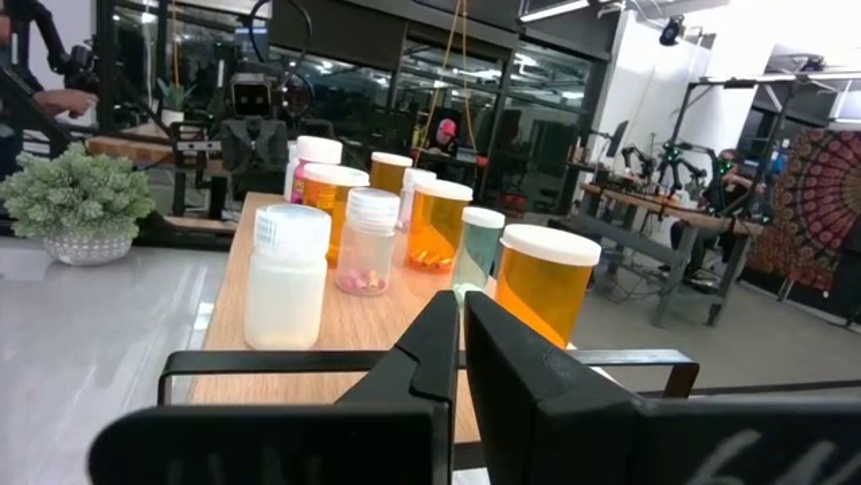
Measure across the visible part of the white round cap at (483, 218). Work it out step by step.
Actual size ≈ 2.6 cm
Edges: (463, 214), (503, 222)
Size in the image = sqrt((503 - 463)^2 + (222 - 214)^2) = 41 px
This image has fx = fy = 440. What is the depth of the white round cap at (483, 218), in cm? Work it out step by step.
Depth = focal length * actual size / size in the image = 440 * 2.6 / 41 = 27.9 cm
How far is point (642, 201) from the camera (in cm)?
326.0
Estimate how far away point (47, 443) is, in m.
0.30
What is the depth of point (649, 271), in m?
3.60
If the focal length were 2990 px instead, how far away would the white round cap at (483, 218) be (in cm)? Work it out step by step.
Depth = focal length * actual size / size in the image = 2990 * 2.6 / 41 = 189.6 cm
